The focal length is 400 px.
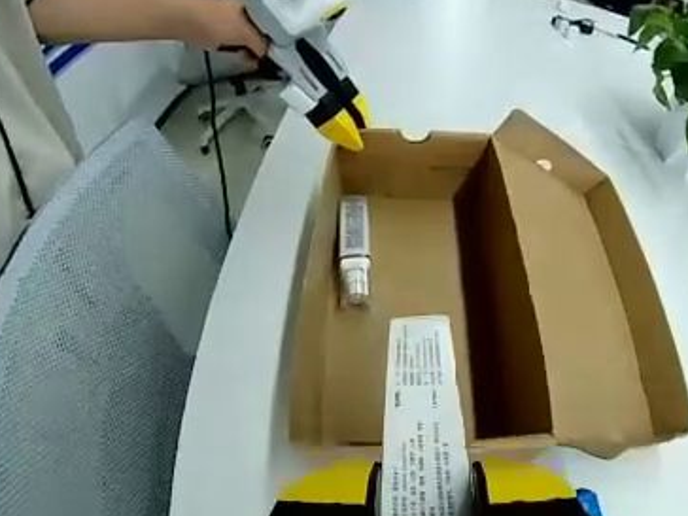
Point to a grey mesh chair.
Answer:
(67, 409)

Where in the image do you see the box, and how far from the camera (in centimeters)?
[473,295], 34.7 centimeters

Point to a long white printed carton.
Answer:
[422, 418]

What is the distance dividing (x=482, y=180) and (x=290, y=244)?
204 millimetres

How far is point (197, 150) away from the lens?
1.829 metres

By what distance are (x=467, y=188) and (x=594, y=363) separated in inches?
9.08

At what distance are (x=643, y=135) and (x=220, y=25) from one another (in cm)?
66.7

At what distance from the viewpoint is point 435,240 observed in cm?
39.2

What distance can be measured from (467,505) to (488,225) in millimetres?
293

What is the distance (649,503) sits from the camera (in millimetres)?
206

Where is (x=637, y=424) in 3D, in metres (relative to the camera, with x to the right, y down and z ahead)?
(0.225, 0.131, 0.229)

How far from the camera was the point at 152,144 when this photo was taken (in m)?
0.341

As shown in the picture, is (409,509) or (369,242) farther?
(369,242)

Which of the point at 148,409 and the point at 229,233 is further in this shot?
the point at 229,233

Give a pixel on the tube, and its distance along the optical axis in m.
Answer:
[354, 242], 0.361 m

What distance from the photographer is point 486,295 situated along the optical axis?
33.3 cm

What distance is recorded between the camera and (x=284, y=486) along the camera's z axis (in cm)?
26.1

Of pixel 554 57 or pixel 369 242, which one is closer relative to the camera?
pixel 369 242

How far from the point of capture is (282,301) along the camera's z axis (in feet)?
1.195

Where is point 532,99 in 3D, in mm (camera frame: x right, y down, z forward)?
(305, -279, 585)

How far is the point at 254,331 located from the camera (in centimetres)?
34.7
